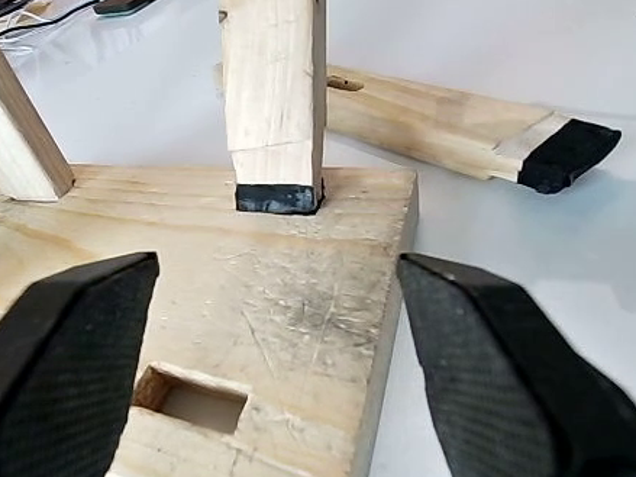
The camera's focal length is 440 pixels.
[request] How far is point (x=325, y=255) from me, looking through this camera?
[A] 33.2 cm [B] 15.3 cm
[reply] [B]
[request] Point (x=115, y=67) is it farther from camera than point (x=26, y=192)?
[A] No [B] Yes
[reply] [B]
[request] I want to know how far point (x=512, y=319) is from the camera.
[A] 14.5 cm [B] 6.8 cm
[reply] [B]
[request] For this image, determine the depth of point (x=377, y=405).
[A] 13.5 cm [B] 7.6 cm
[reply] [A]
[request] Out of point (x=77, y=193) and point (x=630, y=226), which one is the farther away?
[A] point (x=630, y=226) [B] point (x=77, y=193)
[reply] [B]
